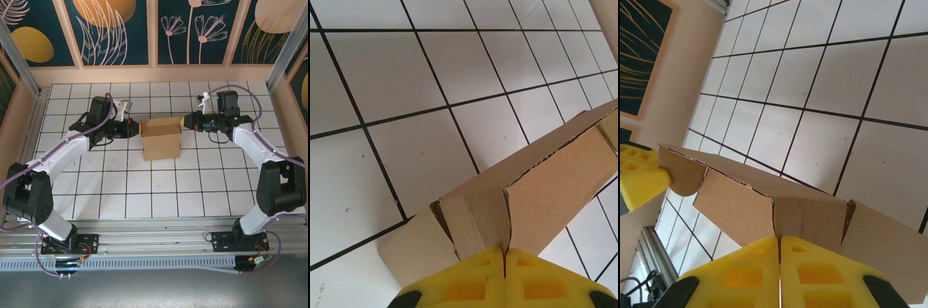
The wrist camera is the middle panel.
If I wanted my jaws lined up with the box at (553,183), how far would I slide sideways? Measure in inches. right 1.2 inches
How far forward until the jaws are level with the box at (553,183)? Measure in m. 0.069 meters
